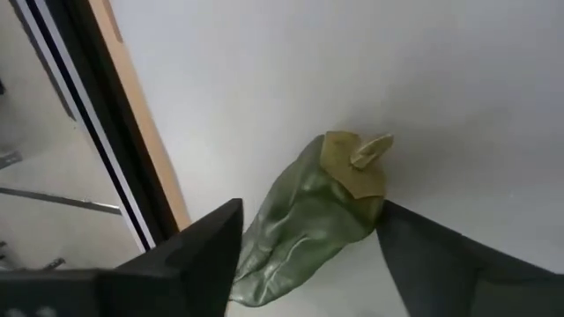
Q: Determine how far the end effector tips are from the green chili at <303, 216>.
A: 1.4 cm
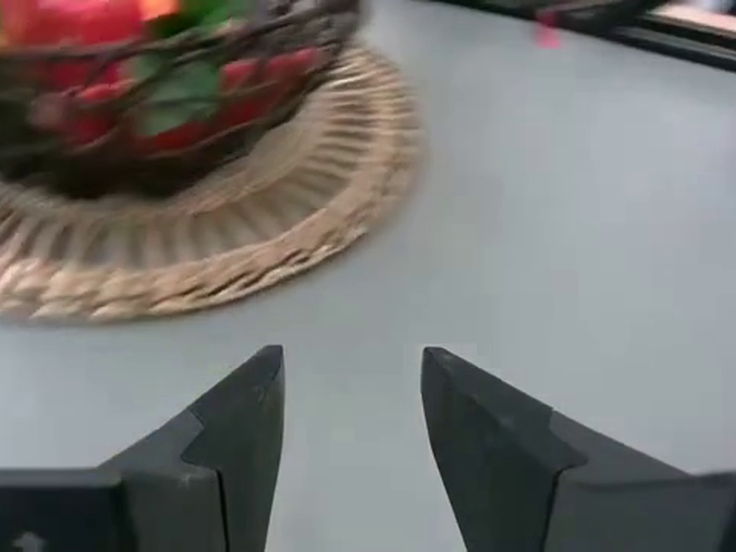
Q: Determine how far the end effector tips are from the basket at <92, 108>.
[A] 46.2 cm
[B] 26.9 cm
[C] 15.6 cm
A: [C]
